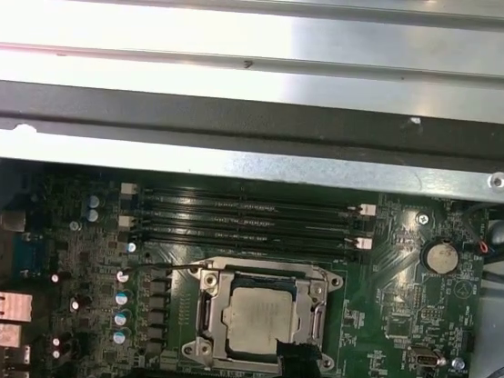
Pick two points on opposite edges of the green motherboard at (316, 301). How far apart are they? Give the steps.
Actual size ≈ 28.6 cm
Endpoints: (55, 301), (478, 301)
Apparent size = 478 - 55 = 423 px
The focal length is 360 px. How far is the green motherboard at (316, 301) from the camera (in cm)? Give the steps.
Depth = focal length · actual size / apparent size = 360 · 28.6 / 423 = 24.3 cm
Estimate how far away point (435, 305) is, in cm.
24.1
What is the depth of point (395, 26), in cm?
25.4
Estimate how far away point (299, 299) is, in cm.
23.5
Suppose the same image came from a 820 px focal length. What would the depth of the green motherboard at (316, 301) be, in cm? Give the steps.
Depth = focal length · actual size / apparent size = 820 · 28.6 / 423 = 55.4 cm
